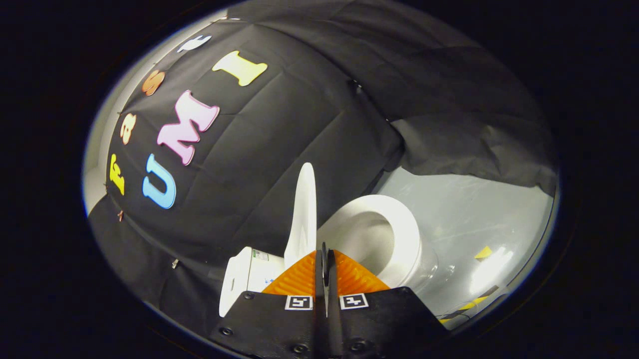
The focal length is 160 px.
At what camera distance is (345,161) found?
2.587ft

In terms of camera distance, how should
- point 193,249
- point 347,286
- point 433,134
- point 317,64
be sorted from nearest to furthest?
1. point 347,286
2. point 317,64
3. point 433,134
4. point 193,249

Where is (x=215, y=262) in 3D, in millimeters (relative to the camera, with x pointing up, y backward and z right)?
(-593, -817, -739)

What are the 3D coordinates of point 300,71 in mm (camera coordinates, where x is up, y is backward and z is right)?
(609, -572, -110)

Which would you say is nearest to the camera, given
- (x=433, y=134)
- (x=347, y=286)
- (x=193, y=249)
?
(x=347, y=286)

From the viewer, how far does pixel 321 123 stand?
694 millimetres

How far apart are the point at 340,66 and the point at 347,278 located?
35.49 inches

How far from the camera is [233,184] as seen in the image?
693 millimetres

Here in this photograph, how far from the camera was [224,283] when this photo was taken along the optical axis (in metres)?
0.401

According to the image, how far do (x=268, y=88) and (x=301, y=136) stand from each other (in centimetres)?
31.0

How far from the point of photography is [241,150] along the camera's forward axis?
2.130ft

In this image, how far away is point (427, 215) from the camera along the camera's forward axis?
0.735 metres

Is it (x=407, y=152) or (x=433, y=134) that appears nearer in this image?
(x=433, y=134)

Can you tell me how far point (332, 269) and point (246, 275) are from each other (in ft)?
1.447

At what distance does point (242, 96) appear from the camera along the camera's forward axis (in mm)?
557

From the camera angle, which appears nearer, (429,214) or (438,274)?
(438,274)

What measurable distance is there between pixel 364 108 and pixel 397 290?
838 millimetres

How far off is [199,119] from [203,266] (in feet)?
3.539

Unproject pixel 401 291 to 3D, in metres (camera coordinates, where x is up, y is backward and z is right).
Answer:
(-0.067, -0.064, 0.043)

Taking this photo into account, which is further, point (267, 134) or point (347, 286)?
point (267, 134)

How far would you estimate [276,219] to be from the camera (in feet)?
2.659

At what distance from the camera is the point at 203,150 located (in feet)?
1.965

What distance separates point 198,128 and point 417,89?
0.990 meters
